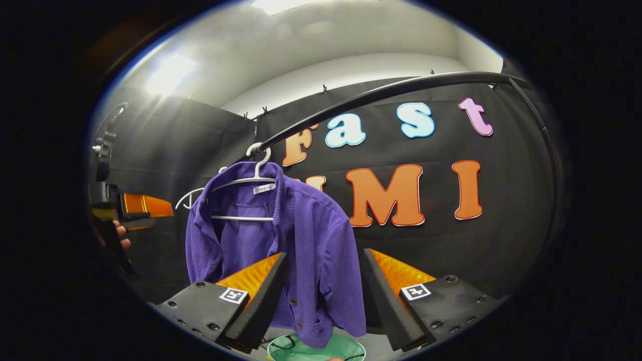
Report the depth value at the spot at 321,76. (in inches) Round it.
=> 54 inches
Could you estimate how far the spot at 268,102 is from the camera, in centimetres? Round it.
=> 166 centimetres
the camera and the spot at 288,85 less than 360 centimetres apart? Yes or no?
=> yes
